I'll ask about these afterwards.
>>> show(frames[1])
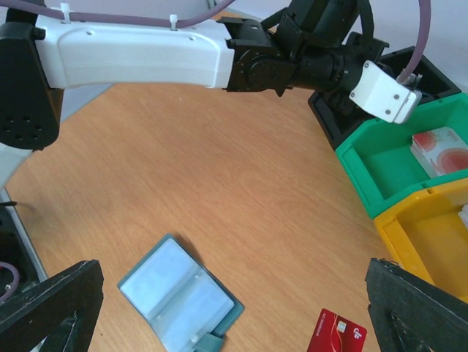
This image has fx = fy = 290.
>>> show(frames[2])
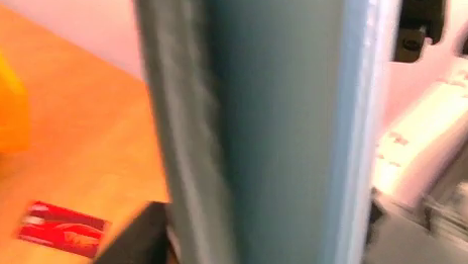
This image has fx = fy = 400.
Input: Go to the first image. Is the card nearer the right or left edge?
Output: right
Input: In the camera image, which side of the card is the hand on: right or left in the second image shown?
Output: right
